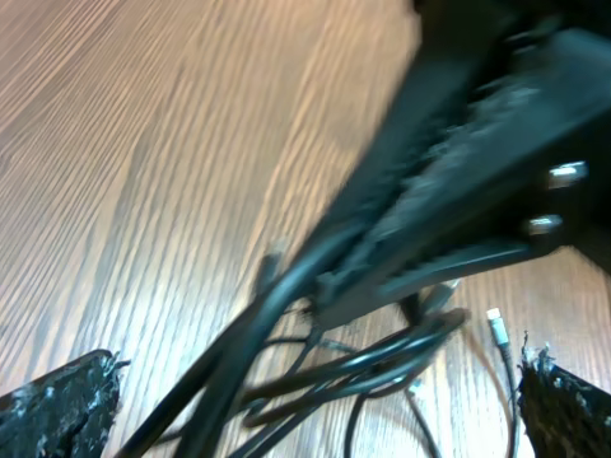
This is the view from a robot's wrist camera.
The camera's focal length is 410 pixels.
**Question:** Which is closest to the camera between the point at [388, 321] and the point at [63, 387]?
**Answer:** The point at [63, 387]

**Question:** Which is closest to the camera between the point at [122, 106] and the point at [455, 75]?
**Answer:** The point at [455, 75]

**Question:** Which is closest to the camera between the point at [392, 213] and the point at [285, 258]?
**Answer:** The point at [392, 213]

